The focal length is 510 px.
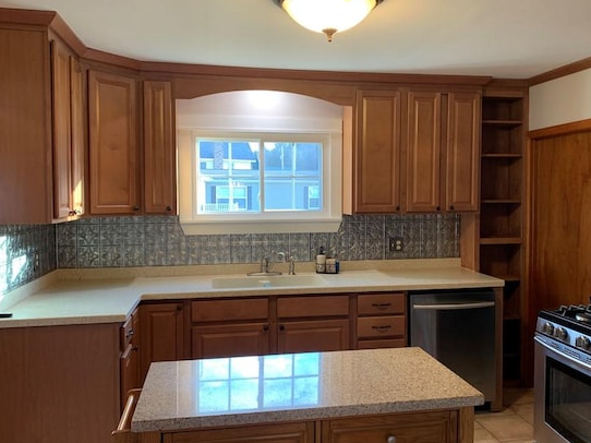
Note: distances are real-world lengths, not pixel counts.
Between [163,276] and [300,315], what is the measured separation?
3.62ft

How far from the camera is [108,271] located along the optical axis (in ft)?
12.0

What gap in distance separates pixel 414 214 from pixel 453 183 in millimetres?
365

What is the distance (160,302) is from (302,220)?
1249 millimetres

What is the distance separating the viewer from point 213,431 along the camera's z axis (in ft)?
4.76

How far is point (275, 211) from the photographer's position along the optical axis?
12.6ft

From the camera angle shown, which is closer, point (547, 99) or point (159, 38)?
point (159, 38)

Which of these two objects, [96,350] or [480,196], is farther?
[480,196]

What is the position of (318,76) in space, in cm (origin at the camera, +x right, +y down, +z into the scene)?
(17, -102, 357)

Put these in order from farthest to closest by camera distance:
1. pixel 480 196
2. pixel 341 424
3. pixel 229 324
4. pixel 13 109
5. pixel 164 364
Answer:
1. pixel 480 196
2. pixel 229 324
3. pixel 13 109
4. pixel 164 364
5. pixel 341 424

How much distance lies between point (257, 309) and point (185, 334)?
47 centimetres

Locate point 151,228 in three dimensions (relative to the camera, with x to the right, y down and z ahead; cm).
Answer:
(-105, 5, 372)

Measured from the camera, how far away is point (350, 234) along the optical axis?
398cm

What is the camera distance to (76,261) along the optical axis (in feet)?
11.9

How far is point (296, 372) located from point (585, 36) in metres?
2.40

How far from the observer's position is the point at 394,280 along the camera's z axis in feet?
11.4

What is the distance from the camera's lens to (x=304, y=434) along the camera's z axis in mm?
1486

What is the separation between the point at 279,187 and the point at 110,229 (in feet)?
4.13

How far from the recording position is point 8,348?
8.20ft

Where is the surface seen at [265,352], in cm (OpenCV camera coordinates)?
(-19, 85, 327)

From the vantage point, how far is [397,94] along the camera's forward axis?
3640 mm

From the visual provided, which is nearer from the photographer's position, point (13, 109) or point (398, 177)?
point (13, 109)

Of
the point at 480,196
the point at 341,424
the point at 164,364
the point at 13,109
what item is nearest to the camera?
the point at 341,424
